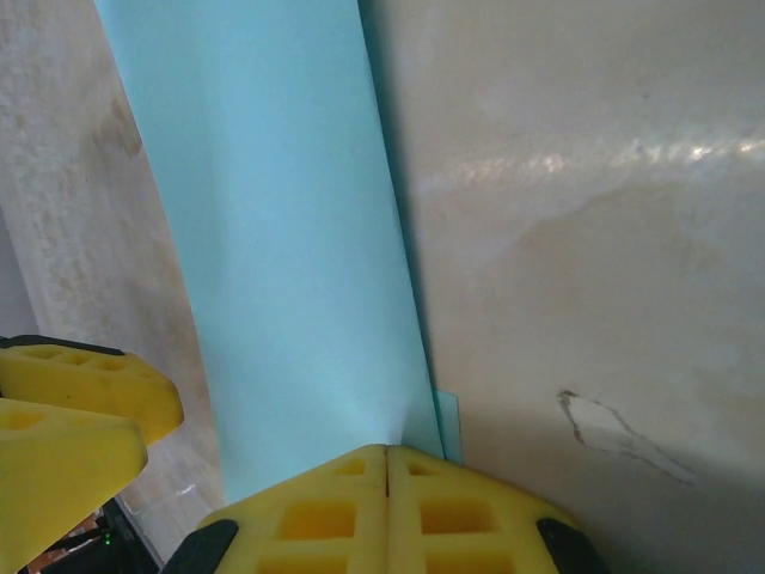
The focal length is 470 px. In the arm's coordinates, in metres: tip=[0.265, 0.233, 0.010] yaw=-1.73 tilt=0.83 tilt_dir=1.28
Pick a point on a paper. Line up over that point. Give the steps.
Paper: at (251, 95)
Going straight down, the gripper lands at: (393, 464)
Error right in the image ~ -0.040 m
Error up in the image ~ 0.071 m
Image right, in the arm's axes = (cos(yaw), sin(yaw)) = (cos(-1.73), sin(-1.73)) = (-0.159, -0.987)
Image up, in the arm's axes = (-sin(yaw), cos(yaw)) = (0.987, -0.159)
Move = error right * image right + error up * image up = -0.040 * (-0.159, -0.987) + 0.071 * (0.987, -0.159) = (0.076, 0.028) m
Target = tip + move = (0.265, 0.233) + (0.076, 0.028) = (0.341, 0.261) m
Length of the move = sqrt(0.076**2 + 0.028**2) = 0.081 m
Lined up before the move (within 0.02 m)? 0.081 >= 0.02, so no
